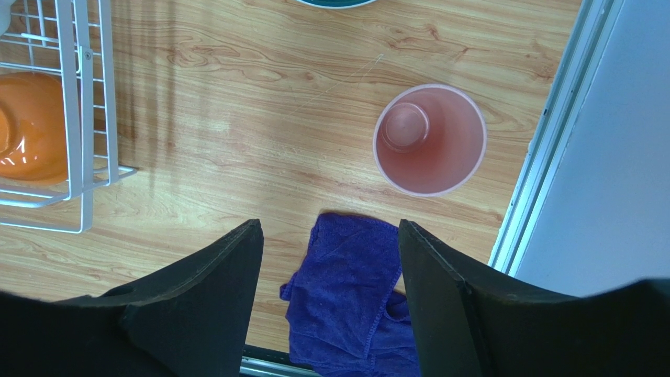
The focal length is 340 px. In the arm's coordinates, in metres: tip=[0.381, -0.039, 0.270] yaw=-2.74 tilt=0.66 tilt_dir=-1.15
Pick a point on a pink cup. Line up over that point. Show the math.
Pink cup: pixel (429, 140)
Spot straight below the gripper: (334, 154)
Gap right in the image ≈ 0.105 m
Gap up in the image ≈ 0.017 m
Image right, in the arm's axes = (cos(yaw), sin(yaw)) = (cos(-2.74), sin(-2.74)) = (-0.920, -0.391)
Image up, in the arm's axes = (-sin(yaw), cos(yaw)) = (0.391, -0.920)
Move = gap right × image right + gap up × image up = 0.105 × (-0.920, -0.391) + 0.017 × (0.391, -0.920) = (-0.090, -0.057) m
New position = tip + move = (0.381, -0.039) + (-0.090, -0.057) = (0.291, -0.096) m
Length of the move = √((-0.090)² + (-0.057)²) = 0.107 m
Lined up to begin with (within 0.02 m)? 0.107 ≥ 0.02, so no
